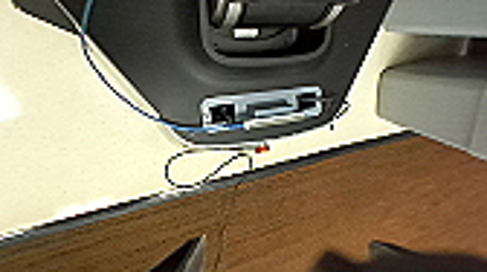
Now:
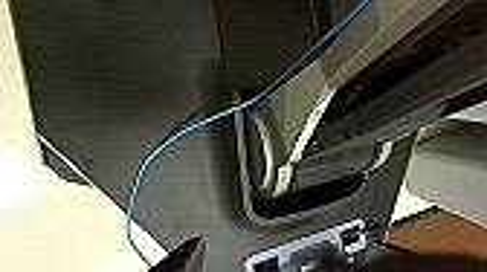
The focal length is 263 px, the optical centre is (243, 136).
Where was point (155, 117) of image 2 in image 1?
out of view
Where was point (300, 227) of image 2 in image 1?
[257, 79]
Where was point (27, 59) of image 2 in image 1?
out of view
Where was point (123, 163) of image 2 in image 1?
out of view
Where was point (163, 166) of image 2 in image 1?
out of view
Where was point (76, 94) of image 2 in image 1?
out of view
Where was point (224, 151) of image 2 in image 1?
out of view
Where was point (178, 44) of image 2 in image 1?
out of view
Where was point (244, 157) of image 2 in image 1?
out of view
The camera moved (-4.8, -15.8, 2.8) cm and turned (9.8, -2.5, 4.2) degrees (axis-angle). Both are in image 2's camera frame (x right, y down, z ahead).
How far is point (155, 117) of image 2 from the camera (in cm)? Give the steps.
In image 1: out of view, so can't triangulate
Estimated depth ~ 33.0 cm
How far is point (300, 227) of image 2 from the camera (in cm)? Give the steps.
In image 1: (257, 79)
Lens distortion: small
Corrected for the turn = (257, 79) rotated by (-9.8, 2.5, -4.2) degrees = (266, 123)
Shift in y = 123 - 227 = -104 px
Pixels from centre = 123 - 136 = -13 px
Depth = (focal length * move down - pixels from centre * move ahead) / shift = (263 * (-15.8) - (-13) * 2.8) / (-104) = (-4155.4 - (-36.4)) / (-104) = -4119 / (-104) = 39.6 cm
